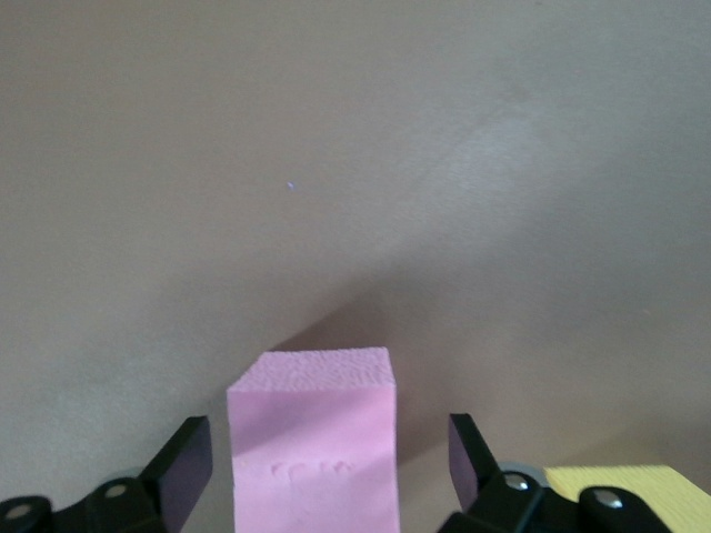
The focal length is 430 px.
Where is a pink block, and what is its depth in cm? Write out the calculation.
Pixel: (312, 413)
Opposite edges: (231, 445), (394, 440)
Size in the image = √((394 - 231)² + (445 - 440)²) = 163 px
True size ≈ 5.8 cm
Depth = focal length · true size / size in the image = 430 · 5.8 / 163 = 15.3 cm
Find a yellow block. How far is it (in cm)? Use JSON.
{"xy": [672, 496], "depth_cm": 18.6}
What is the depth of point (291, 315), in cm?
20.8
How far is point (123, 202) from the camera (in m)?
0.209
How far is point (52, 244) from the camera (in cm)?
21.0
